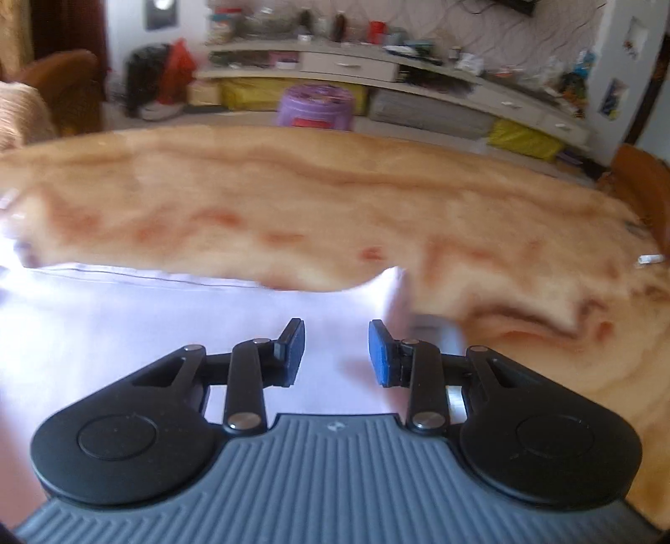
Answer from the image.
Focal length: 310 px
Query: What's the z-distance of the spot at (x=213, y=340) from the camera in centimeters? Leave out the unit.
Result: 16.4
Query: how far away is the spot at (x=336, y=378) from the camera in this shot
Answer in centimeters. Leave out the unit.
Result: 16.1
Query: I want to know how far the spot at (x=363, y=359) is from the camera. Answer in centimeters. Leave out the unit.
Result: 17.0
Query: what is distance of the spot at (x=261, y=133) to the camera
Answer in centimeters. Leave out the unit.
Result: 35.6
